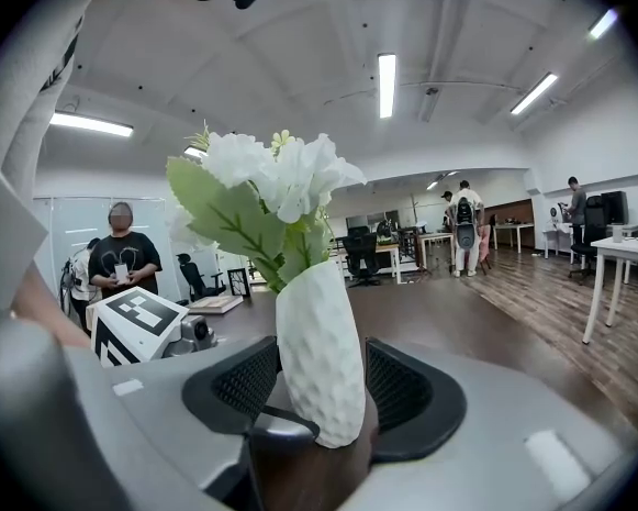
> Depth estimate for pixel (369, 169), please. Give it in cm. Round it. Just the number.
333
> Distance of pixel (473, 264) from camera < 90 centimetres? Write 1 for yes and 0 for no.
0
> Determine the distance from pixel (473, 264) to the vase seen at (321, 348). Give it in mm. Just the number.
3416
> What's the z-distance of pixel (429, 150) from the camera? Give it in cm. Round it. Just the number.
284
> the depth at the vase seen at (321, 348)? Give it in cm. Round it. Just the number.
11
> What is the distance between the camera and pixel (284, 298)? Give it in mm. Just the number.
116
